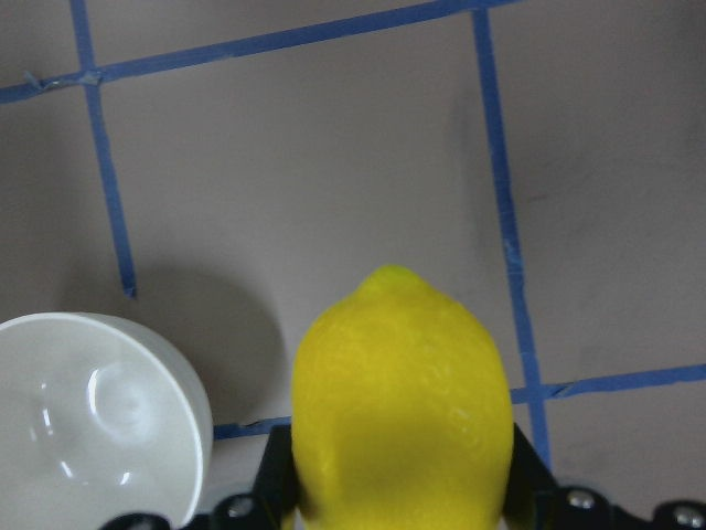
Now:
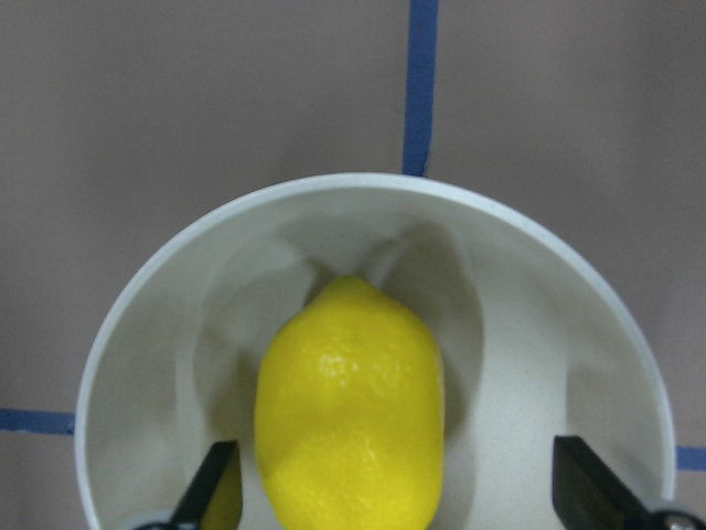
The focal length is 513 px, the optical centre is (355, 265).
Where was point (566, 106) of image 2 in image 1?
[208, 232]
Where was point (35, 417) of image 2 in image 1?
out of view
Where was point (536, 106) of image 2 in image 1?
[192, 234]
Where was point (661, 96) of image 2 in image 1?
[254, 218]
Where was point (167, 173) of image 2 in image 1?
[10, 303]
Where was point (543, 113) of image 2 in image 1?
[197, 237]
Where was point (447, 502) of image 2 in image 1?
hidden
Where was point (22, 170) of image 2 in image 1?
out of view
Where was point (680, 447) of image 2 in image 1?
hidden
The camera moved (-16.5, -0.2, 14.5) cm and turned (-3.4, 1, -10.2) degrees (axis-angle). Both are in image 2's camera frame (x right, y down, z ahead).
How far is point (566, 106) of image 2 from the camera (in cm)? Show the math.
In image 1: (208, 232)
Lens distortion: small
Corrected for the turn = (208, 232) rotated by (3.4, -1, 10.2) degrees = (208, 174)
Parallax in x = 208 - 566 = -358 px
Pixels from centre = 208 - 355 = -147 px
Depth = (focal length * move right - pixels from centre * move ahead) / parallax = (513 * (-16.5) - (-147) * 14.5) / (-358) = (-8464.5 - (-2131.5)) / (-358) = -6333 / (-358) = 17.7 cm
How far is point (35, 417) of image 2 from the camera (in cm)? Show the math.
In image 1: out of view, so can't triangulate
Depth by eye ~ 21.4 cm
